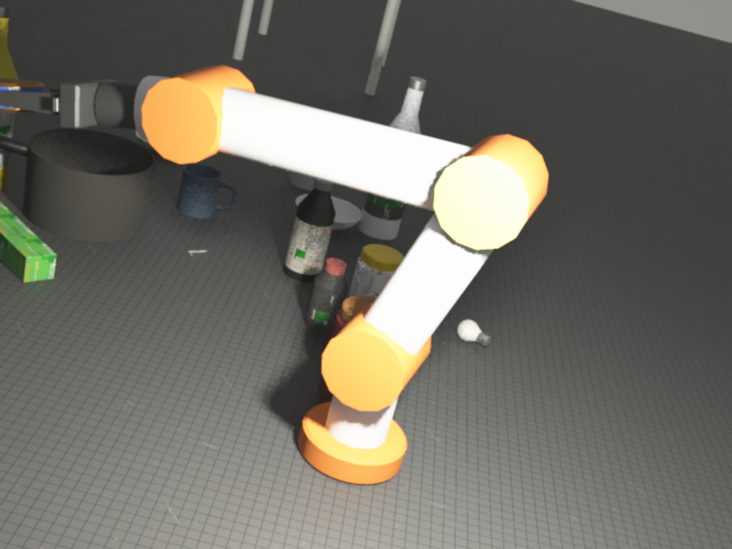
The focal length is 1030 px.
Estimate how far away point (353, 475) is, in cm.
120.9
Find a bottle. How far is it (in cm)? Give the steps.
Pixel: (310, 233)
Edge pixels: (293, 226), (329, 235)
Apparent span = √((329 − 293)² + (235 − 226)²) = 37 px
Actual span ≈ 6.0 cm
Depth = focal length × actual span / apparent span = 1030 × 6.0 / 37 = 167.0 cm
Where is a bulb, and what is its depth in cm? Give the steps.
Pixel: (472, 332)
Edge pixels: (460, 323), (482, 344)
Apparent span = √((482 − 460)² + (344 − 323)²) = 30 px
Actual span ≈ 4.7 cm
Depth = focal length × actual span / apparent span = 1030 × 4.7 / 30 = 161.4 cm
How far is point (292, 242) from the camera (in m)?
1.66
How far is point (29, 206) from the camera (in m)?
1.63
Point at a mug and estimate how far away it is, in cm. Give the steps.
Pixel: (202, 191)
Edge pixels: (204, 218), (213, 167)
Apparent span = √((213 − 204)² + (218 − 167)²) = 52 px
Actual span ≈ 9.7 cm
Depth = focal length × actual span / apparent span = 1030 × 9.7 / 52 = 192.1 cm
